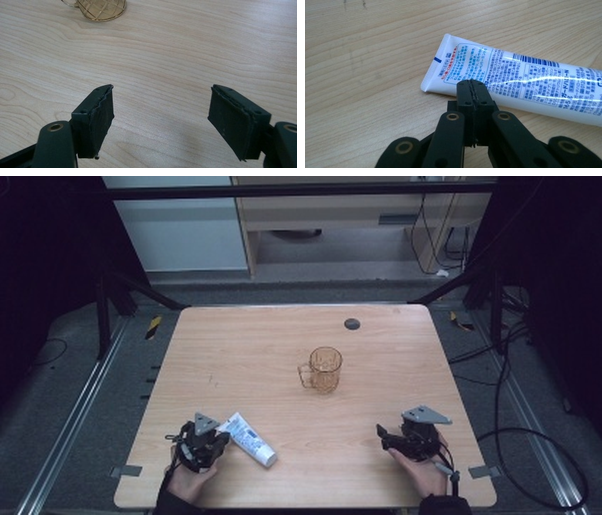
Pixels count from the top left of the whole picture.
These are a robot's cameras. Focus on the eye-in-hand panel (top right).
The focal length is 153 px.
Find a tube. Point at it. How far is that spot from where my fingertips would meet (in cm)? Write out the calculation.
Where the fingertips would meet: at (466, 94), depth ≈ 11.4 cm
Tube: at (522, 80), depth ≈ 11.9 cm
Forward = object depth - fingertip depth = 11.9 - 11.4 = 0.5 cm
Right of the fingertips ≈ 4.4 cm
Down from the fingertips ≈ -1.0 cm
Total distance = sqrt(forward^2 + right^2 + down^2) = sqrt(0.5^2 + 4.4^2 + (-1.0)^2) = 4.5 cm
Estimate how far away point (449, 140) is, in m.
0.06
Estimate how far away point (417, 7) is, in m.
0.18
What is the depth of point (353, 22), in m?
0.17
